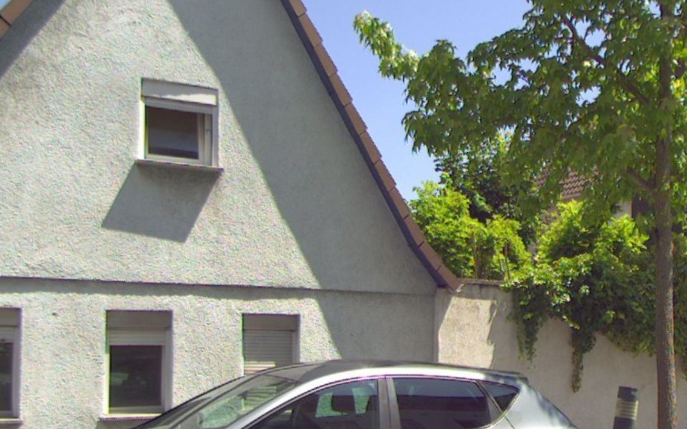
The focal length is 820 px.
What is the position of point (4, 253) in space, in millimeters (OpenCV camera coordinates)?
(-3119, 383, 8045)

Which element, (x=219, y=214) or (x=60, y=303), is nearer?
(x=60, y=303)

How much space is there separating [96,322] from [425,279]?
3.75m

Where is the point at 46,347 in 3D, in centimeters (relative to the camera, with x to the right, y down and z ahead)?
(-281, 124, 811)

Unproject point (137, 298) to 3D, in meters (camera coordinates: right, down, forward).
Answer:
(-2.05, 0.83, 8.52)

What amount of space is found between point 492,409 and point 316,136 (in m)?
4.86

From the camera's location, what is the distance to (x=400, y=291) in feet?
31.8

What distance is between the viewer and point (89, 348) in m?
8.27

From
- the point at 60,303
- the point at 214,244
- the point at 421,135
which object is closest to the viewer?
the point at 421,135

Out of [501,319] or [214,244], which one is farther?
[501,319]

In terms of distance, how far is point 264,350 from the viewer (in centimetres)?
906

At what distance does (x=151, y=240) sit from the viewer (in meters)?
8.59

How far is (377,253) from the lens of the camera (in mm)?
9626

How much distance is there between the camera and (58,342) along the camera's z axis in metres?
8.15

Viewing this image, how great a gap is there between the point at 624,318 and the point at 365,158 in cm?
413

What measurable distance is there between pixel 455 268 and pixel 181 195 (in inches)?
186

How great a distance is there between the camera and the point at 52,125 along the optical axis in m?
8.37

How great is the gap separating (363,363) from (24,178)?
3938mm

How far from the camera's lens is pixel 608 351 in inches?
424

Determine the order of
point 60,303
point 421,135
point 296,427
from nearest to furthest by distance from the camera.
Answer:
point 296,427, point 421,135, point 60,303

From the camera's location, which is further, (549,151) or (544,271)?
(544,271)

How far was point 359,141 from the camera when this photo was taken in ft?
30.8

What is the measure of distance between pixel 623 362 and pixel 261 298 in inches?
205
